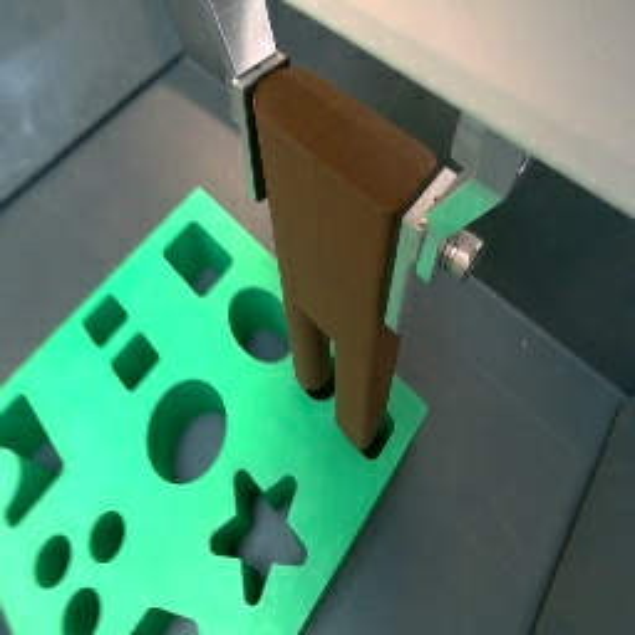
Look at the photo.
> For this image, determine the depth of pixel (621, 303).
10.2 inches
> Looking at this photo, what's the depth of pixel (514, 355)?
12.3 inches
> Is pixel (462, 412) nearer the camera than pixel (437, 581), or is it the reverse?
Pixel (437, 581)
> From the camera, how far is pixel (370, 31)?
3.1 inches
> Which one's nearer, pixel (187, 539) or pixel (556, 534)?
Pixel (187, 539)
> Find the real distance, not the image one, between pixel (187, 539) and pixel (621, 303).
12.0 inches
